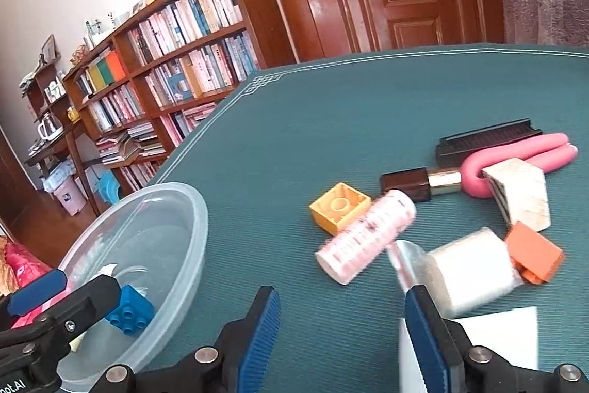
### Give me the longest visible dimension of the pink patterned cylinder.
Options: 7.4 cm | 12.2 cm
7.4 cm

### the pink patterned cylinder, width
2.6 cm

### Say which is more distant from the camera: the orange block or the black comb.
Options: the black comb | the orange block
the black comb

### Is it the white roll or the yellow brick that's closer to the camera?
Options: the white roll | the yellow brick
the white roll

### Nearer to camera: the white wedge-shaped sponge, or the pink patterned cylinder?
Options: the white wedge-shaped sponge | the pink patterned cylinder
the white wedge-shaped sponge

